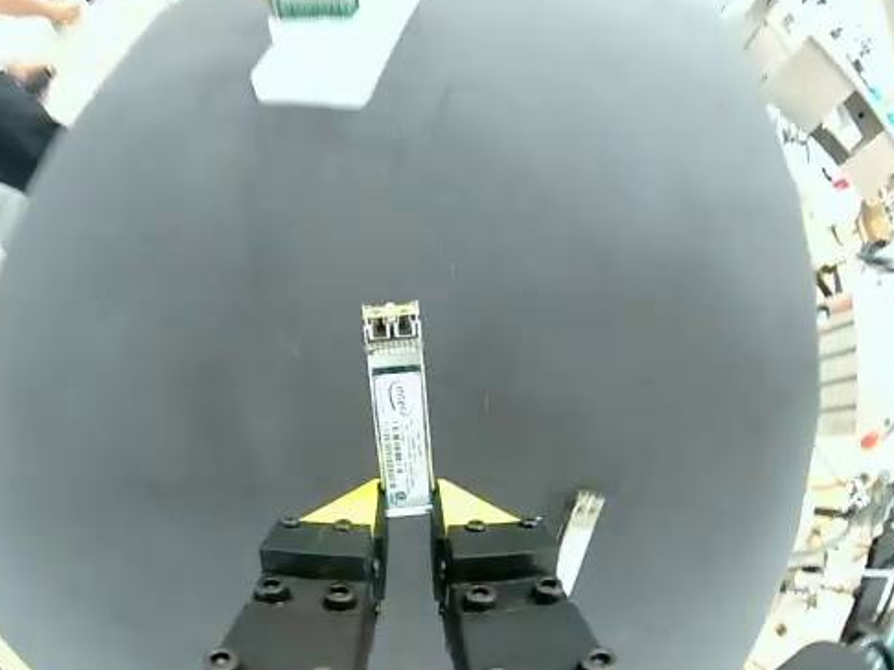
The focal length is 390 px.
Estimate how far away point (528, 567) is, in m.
0.070
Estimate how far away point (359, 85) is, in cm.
20.1
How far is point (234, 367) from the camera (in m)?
0.172
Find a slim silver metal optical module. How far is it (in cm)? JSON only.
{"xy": [392, 324], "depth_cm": 10.1}
